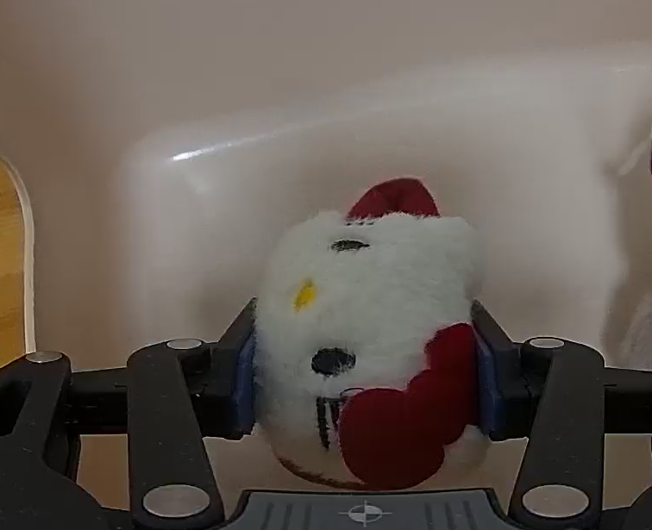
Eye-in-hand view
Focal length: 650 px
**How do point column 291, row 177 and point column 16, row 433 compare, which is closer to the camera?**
Point column 16, row 433

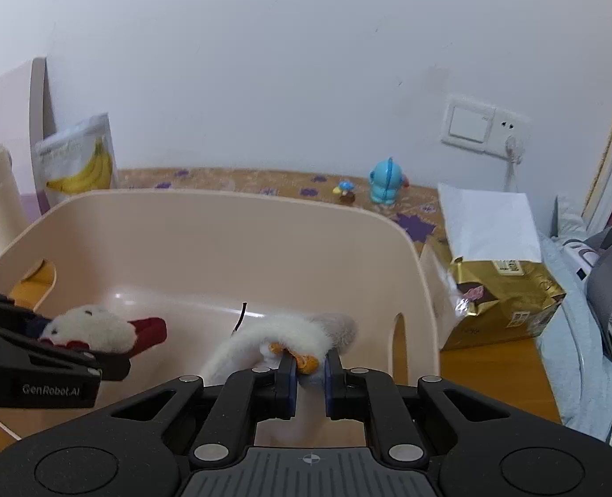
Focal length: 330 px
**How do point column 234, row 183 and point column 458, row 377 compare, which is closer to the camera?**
Point column 458, row 377

